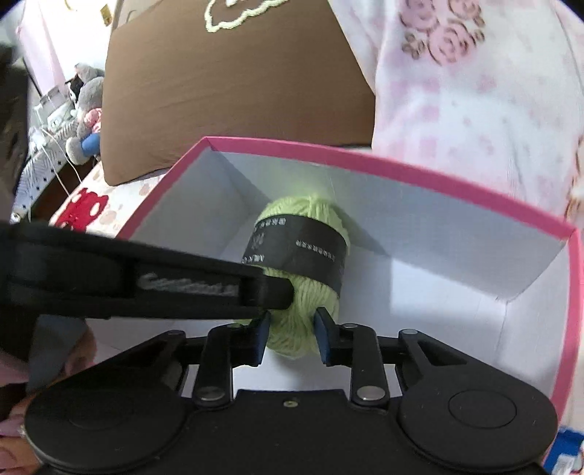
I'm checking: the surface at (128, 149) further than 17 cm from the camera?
Yes
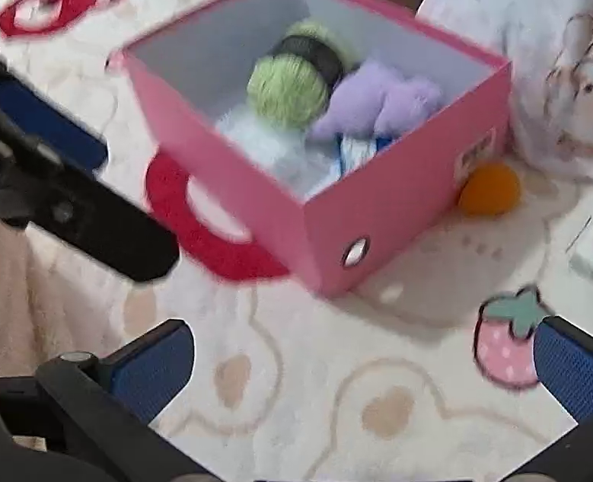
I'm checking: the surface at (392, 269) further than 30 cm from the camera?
Yes
